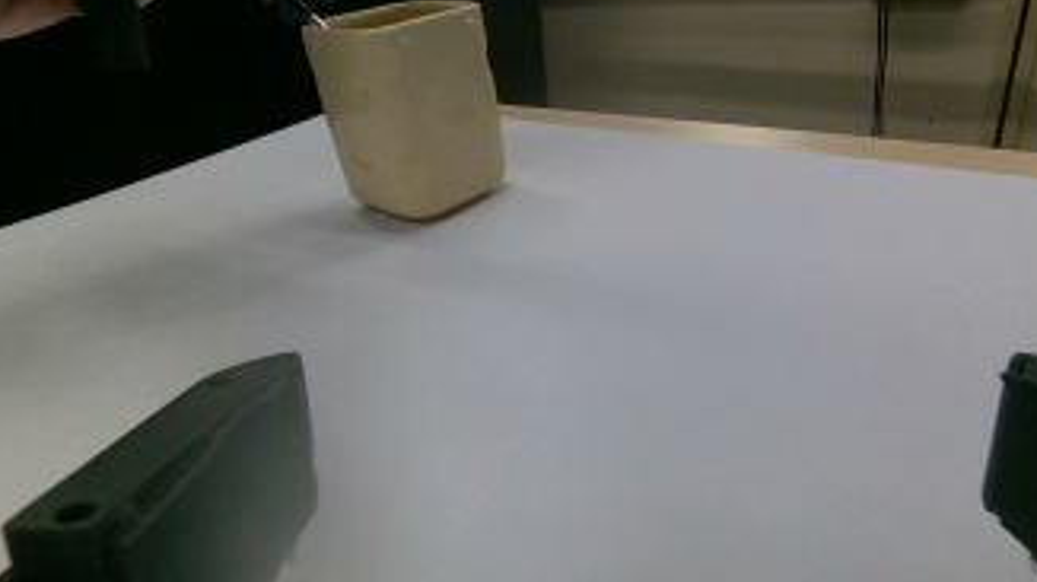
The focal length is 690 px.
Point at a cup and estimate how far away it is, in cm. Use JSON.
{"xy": [399, 68], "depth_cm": 35.8}
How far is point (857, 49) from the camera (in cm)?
135.6
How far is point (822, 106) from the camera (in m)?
1.448
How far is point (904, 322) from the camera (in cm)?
26.9
